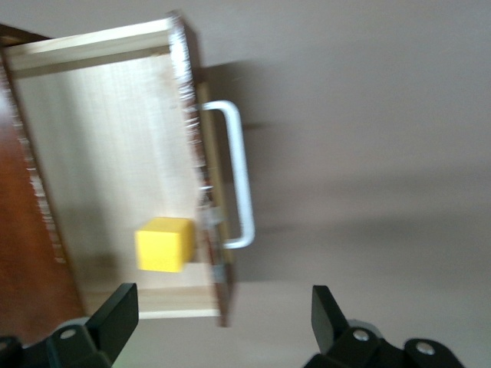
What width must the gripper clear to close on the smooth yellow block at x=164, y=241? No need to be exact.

approx. 7 cm

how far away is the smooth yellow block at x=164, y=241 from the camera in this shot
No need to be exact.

approx. 34 cm

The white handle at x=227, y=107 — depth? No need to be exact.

approx. 31 cm

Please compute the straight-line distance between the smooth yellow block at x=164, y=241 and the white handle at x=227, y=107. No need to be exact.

approx. 16 cm

